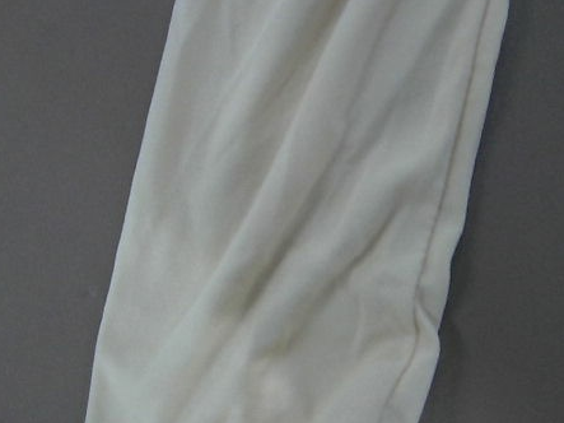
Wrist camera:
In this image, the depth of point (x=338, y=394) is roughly 17.9cm.
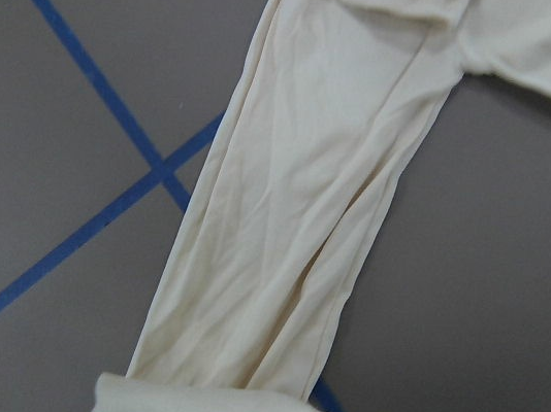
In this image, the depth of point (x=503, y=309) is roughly 28.6cm.
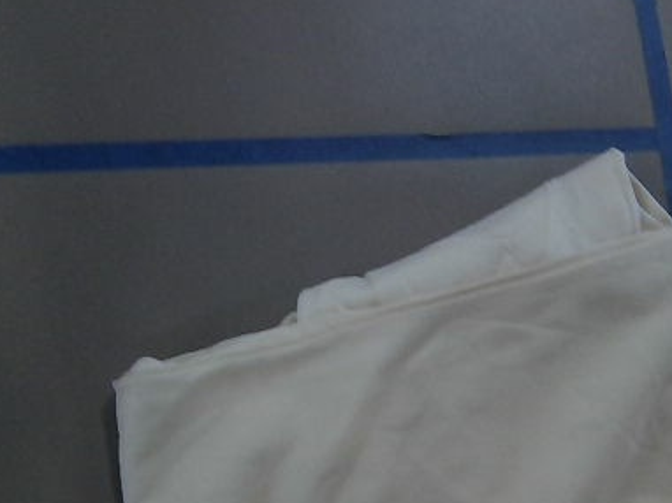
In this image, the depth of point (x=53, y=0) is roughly 31.6cm.
